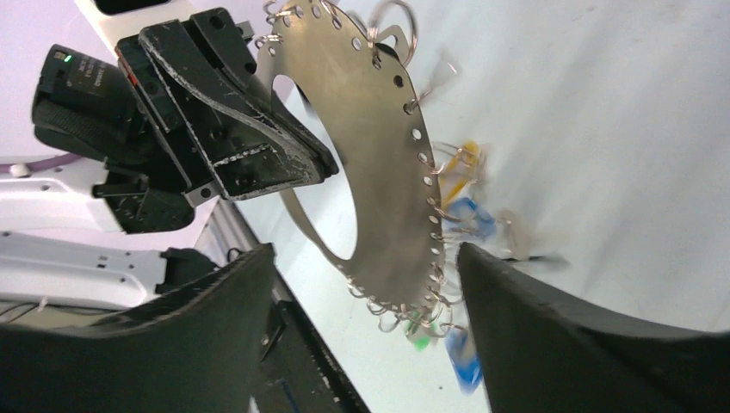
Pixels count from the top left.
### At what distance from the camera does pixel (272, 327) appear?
It's 505 millimetres away.

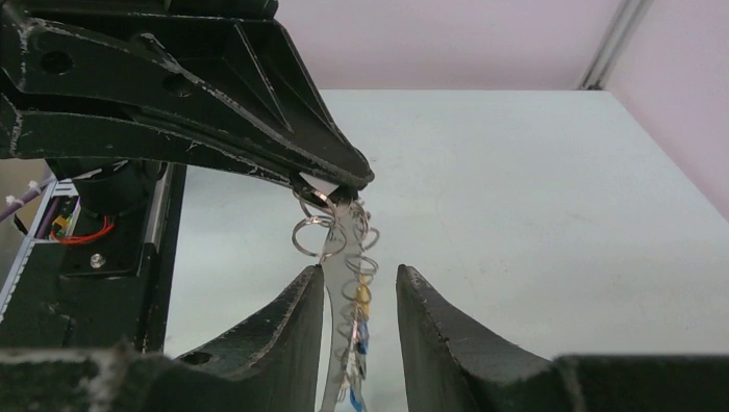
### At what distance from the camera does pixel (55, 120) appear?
It's 137 millimetres away.

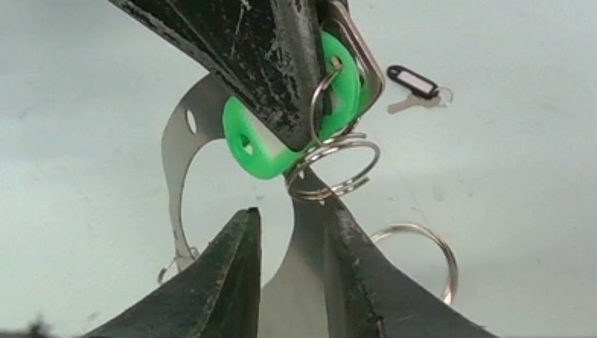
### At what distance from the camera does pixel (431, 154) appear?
It's 519 millimetres away.

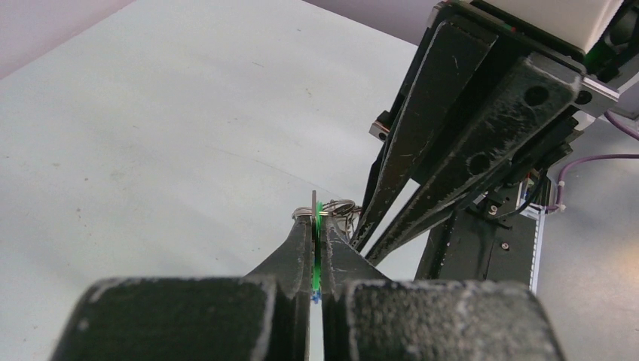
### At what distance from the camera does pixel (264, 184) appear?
It's 470 millimetres away.

